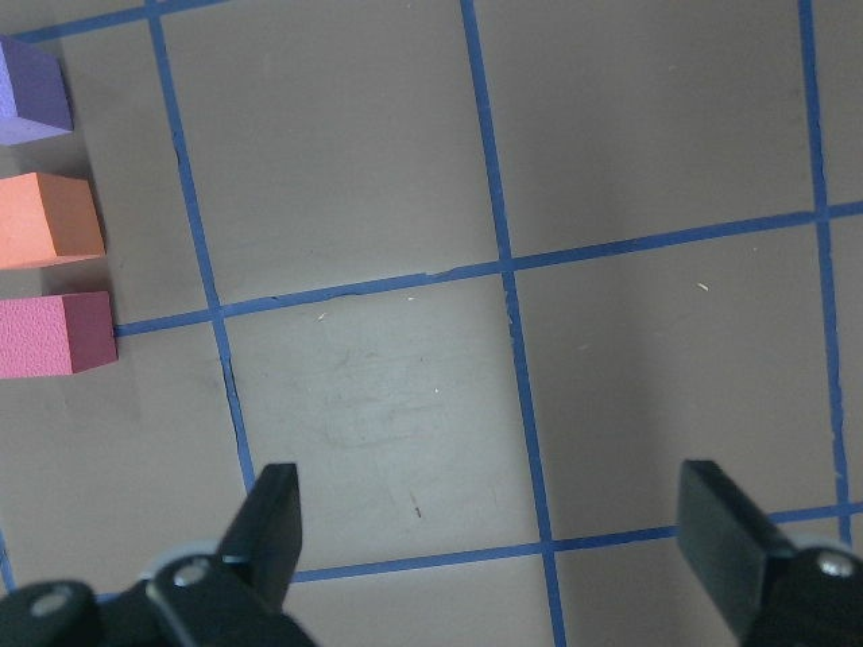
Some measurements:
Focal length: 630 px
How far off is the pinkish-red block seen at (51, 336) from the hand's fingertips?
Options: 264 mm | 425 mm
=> 425 mm
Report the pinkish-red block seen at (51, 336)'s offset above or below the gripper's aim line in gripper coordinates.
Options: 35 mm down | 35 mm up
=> 35 mm down
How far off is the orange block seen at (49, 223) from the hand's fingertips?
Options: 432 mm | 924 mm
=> 432 mm
